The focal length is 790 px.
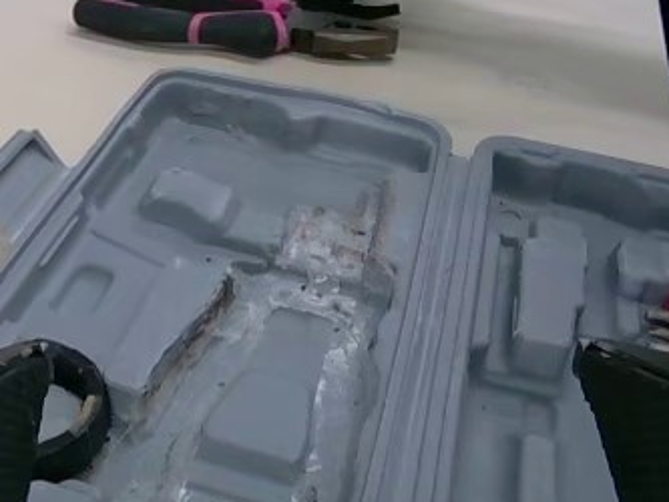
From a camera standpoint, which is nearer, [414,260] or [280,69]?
[414,260]

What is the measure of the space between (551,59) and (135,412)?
29.4 centimetres

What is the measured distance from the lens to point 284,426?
207mm

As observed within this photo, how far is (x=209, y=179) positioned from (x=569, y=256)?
12.4 cm

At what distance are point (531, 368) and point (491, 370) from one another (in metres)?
0.012

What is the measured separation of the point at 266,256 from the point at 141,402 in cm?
7.1

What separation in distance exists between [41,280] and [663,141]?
0.881ft

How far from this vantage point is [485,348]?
23.0 centimetres

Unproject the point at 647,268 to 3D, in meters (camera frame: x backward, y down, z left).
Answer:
(-0.259, 0.006, -0.097)

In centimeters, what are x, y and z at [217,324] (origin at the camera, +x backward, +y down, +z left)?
(-23.3, 2.2, 3.5)

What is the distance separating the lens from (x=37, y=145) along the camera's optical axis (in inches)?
9.75

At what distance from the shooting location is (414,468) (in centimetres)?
19.1

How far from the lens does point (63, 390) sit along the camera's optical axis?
0.657 ft

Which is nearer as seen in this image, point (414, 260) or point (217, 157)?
point (414, 260)

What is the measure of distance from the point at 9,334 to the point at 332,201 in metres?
0.121

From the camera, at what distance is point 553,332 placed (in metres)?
0.233

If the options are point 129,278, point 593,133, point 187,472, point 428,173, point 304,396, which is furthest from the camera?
point 593,133

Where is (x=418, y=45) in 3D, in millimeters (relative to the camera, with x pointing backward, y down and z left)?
(-407, -102, -40)

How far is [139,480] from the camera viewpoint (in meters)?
0.189

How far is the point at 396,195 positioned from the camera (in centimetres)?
28.1

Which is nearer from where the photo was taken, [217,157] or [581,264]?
[581,264]

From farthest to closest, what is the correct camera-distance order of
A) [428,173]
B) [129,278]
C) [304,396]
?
[428,173]
[129,278]
[304,396]

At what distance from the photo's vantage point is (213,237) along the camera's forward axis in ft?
0.838
